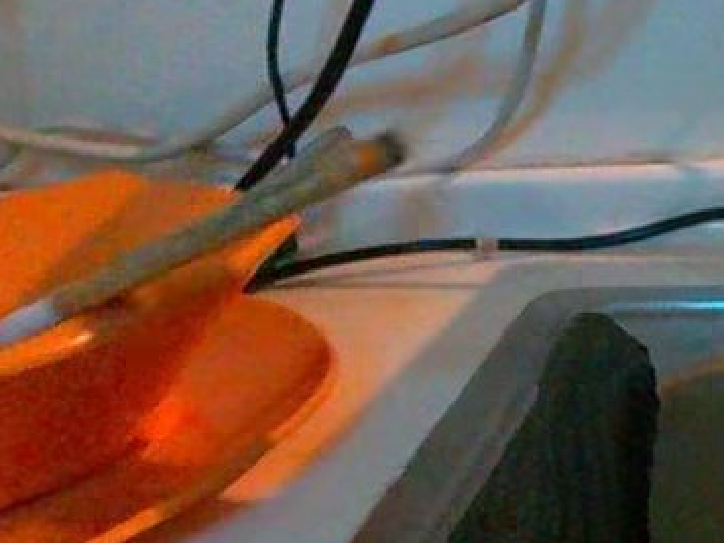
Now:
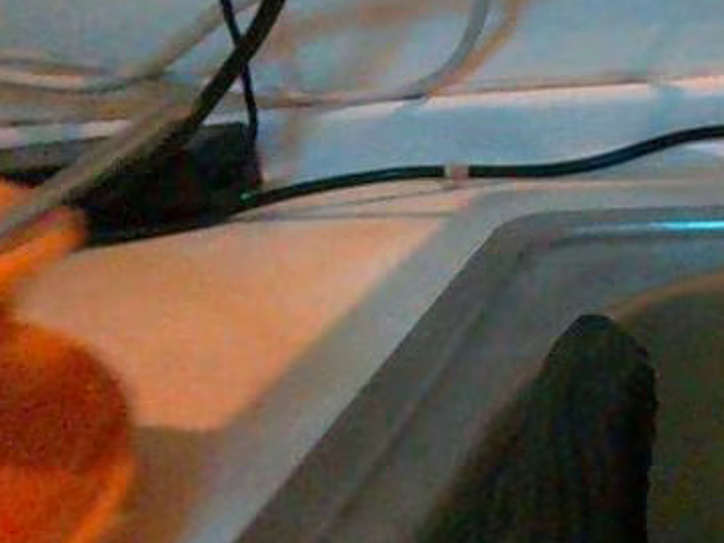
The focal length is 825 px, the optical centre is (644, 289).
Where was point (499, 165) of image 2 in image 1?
[528, 239]
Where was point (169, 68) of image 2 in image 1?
[219, 139]
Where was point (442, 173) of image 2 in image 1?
[473, 245]
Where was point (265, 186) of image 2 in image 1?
[301, 254]
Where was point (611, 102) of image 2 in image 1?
[637, 182]
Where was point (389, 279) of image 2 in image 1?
[425, 351]
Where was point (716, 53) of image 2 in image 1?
out of view
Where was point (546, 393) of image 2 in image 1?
on the gripper
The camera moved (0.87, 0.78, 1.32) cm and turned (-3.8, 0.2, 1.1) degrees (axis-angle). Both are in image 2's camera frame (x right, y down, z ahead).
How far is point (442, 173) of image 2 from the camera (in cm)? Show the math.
Match in image 1: (473, 245)
Lens distortion: small
Corrected for the turn = (473, 245) rotated by (3.8, -0.2, -1.1) degrees = (468, 193)
Disparity in x = 468 − 442 = 26 px
Pixels from centre = 468 − 644 = -176 px
Depth = (focal length × move right − pixels from centre × move ahead) ÷ disparity = (825 × 0.87 − (-176) × 1.32) ÷ 26 = (717.75 − (-232.32)) ÷ 26 = 950.07 ÷ 26 = 36.5 cm
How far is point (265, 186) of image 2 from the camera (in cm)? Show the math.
Match in image 1: (301, 254)
Lens distortion: small
Corrected for the turn = (301, 254) rotated by (3.8, -0.2, -1.1) degrees = (295, 206)
Disparity in x = 295 − 265 = 30 px
Pixels from centre = 295 − 644 = -349 px
Depth = (focal length × move right − pixels from centre × move ahead) ÷ disparity = (825 × 0.87 − (-349) × 1.32) ÷ 30 = (717.75 − (-460.68)) ÷ 30 = 1178.43 ÷ 30 = 39.3 cm
